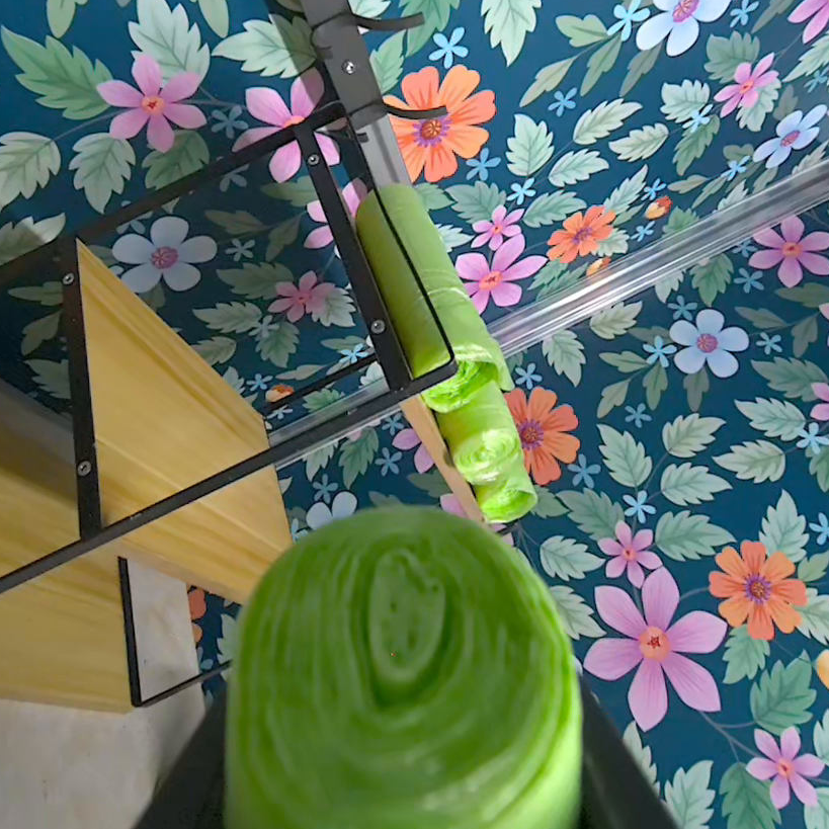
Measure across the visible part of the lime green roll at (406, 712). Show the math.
Physical size ≈ 3.7 cm
Edges: (227, 712), (580, 712)
Size in pixels = 580 − 227 = 353 px
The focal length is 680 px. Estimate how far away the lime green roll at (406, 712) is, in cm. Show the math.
Depth = focal length × physical size ÷ size in pixels = 680 × 3.7 ÷ 353 = 7.1 cm
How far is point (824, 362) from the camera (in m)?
0.795
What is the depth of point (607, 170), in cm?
73.0
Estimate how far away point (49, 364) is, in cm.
65.8
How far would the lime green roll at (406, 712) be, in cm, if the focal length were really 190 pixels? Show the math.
Depth = focal length × physical size ÷ size in pixels = 190 × 3.7 ÷ 353 = 2.0 cm
